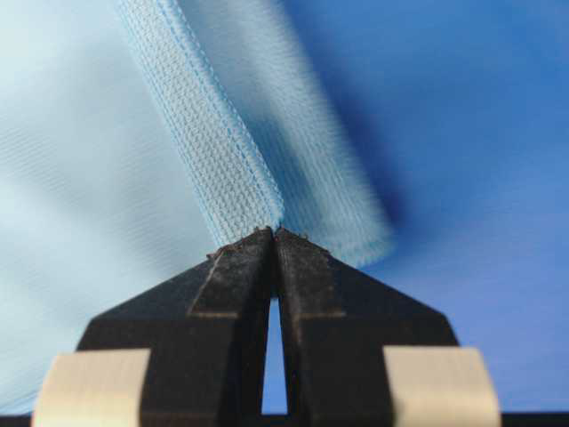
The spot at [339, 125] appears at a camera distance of 202 mm.
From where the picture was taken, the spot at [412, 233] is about 204 mm away.
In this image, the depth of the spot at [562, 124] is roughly 199 mm.
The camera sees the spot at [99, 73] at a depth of 193 mm.
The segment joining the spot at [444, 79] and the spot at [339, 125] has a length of 40 mm.
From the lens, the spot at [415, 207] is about 204 mm away.
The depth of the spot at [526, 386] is 201 mm.
